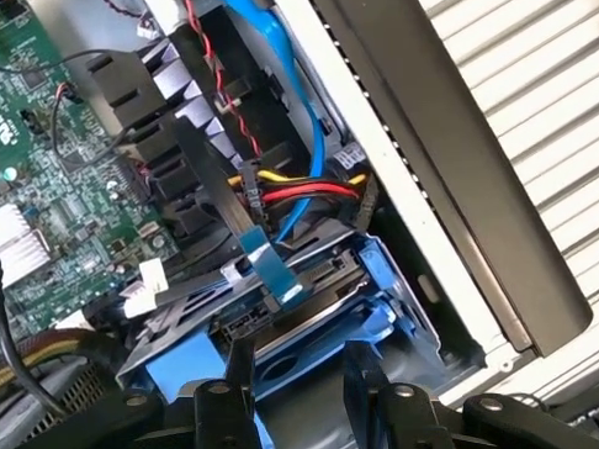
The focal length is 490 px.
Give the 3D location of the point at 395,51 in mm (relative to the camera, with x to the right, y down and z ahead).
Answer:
(34, -61, 173)

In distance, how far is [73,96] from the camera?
293mm

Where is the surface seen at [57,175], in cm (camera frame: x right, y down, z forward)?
(-15.8, -3.2, 30.6)

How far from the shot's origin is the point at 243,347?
141mm

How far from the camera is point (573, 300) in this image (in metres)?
0.190

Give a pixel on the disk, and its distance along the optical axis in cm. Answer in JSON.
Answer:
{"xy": [364, 318], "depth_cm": 22.0}

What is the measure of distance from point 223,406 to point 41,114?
27.8cm

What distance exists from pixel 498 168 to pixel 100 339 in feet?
0.681

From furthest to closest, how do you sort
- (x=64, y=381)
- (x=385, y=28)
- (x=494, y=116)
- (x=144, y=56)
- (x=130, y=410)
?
(x=494, y=116) → (x=64, y=381) → (x=144, y=56) → (x=385, y=28) → (x=130, y=410)

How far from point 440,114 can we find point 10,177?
0.858 ft

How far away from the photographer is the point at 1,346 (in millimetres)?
224

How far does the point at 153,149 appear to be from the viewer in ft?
0.781

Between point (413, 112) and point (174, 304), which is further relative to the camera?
point (174, 304)

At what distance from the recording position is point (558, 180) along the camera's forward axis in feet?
1.238

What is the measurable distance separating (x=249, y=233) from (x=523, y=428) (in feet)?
0.277

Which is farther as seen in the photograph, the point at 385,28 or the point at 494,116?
the point at 494,116

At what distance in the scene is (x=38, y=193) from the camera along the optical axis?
12.00 inches

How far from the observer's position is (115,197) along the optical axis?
302 millimetres
